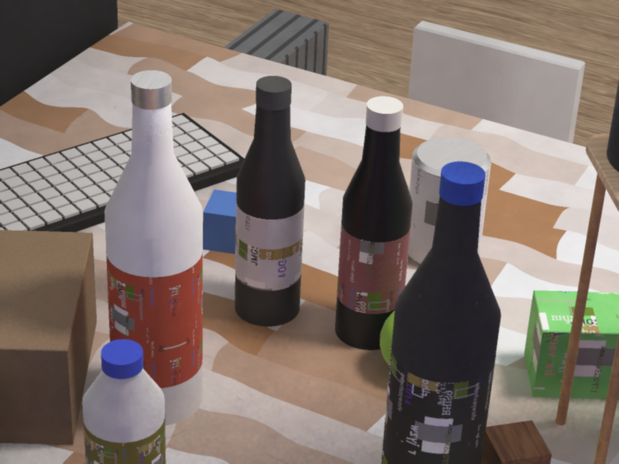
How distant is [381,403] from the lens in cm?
128.0

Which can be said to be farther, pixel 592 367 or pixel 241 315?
pixel 241 315

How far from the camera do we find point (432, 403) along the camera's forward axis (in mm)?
1078

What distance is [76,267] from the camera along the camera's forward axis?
126.1 centimetres

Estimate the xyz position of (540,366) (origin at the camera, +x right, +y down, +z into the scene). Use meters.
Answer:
(0.195, 0.113, 1.275)

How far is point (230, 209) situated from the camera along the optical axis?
1.445 m

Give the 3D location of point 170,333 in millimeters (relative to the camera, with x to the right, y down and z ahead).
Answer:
(-110, 81, 1195)

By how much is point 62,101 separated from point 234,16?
224.3cm

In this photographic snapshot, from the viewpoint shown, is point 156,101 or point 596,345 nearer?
point 156,101

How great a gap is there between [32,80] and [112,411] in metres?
0.775

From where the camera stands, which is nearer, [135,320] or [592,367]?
[135,320]

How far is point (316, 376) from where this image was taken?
1.307m

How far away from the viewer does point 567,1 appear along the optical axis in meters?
4.065

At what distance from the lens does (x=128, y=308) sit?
46.60 inches

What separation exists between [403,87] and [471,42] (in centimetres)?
84.2

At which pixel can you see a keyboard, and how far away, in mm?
(94, 175), 1539 mm

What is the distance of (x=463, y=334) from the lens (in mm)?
1047

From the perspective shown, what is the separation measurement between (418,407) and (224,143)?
59.4 cm
